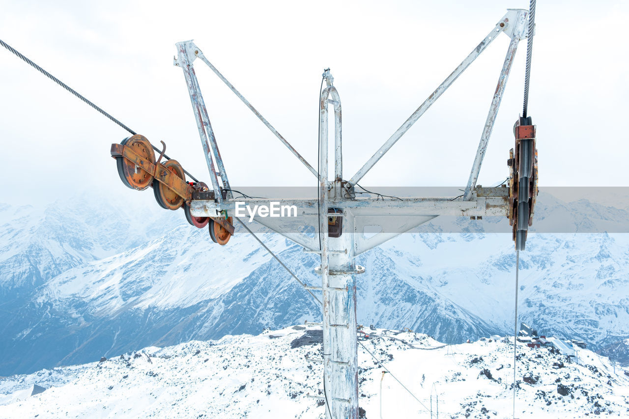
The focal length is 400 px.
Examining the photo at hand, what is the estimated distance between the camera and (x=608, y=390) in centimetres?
2277

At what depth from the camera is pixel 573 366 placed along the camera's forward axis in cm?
2670

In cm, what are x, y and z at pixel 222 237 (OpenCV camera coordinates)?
(-183, 57, 793)

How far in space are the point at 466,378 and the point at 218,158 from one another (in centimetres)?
2529

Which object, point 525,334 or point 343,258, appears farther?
point 525,334

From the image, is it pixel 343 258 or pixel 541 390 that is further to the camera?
pixel 541 390

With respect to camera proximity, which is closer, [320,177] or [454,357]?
[320,177]

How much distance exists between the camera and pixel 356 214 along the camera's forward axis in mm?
6711

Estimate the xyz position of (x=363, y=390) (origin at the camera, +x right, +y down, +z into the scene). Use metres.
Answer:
(2.81, 10.43, 22.88)

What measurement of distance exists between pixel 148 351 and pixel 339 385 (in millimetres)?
60147

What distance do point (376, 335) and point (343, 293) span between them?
36700 mm

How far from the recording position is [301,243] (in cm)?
689

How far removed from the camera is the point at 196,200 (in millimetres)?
7133

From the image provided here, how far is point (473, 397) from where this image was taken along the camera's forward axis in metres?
22.4

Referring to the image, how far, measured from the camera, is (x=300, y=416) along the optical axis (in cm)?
1988

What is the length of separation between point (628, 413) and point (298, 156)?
2304 centimetres

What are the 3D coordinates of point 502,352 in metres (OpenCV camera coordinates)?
(14.75, 11.26, 31.22)

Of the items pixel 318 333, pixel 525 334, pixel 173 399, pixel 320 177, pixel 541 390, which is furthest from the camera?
pixel 525 334

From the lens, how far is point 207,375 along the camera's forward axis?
33625 mm

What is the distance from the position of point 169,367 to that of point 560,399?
3441 cm

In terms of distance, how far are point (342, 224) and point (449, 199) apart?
174 centimetres

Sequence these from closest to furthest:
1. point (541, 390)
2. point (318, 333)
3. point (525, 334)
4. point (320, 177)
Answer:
point (320, 177) → point (541, 390) → point (318, 333) → point (525, 334)

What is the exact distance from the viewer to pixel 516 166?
583 centimetres
